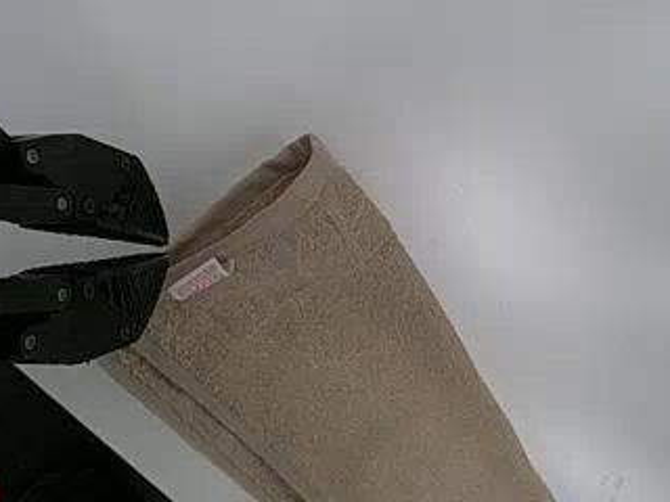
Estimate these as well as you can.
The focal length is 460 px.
- distance from camera to the spot at 218,124: 9.2in
- distance from camera to the spot at 252,354: 10.2in
- distance from camera to the spot at 606,193: 16.1in
